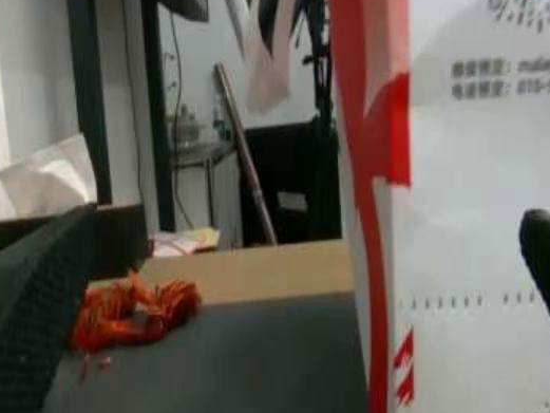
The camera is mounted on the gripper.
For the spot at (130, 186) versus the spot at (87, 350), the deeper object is the spot at (130, 186).
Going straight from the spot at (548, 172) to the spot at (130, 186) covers 1068 mm.
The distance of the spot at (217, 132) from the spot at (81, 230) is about 2710 mm.
